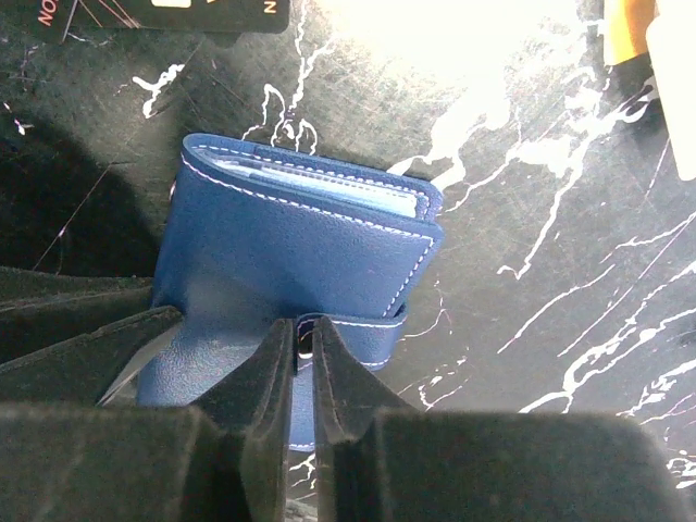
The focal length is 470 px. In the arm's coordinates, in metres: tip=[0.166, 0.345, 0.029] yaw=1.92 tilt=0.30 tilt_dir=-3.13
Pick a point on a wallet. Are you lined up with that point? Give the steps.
Wallet: pixel (301, 238)
Spot straight below the gripper: (301, 326)
Gap right in the picture: about 0.000 m
Gap up in the picture: about 0.033 m
Picture right, in the arm's axes = (cos(yaw), sin(yaw)) = (cos(1.92), sin(1.92)) = (-0.342, 0.940)
Picture up, in the arm's axes = (-sin(yaw), cos(yaw)) = (-0.940, -0.342)
Move = gap right * picture right + gap up * picture up = 0.000 * (-0.342, 0.940) + 0.033 * (-0.940, -0.342) = (-0.031, -0.011) m
New position = tip + move = (0.166, 0.345) + (-0.031, -0.011) = (0.135, 0.334) m
Distance to move = sqrt((-0.031)^2 + (-0.011)^2) = 0.033 m
Lined up (within 0.02 m)? 0.033 >= 0.02, so no
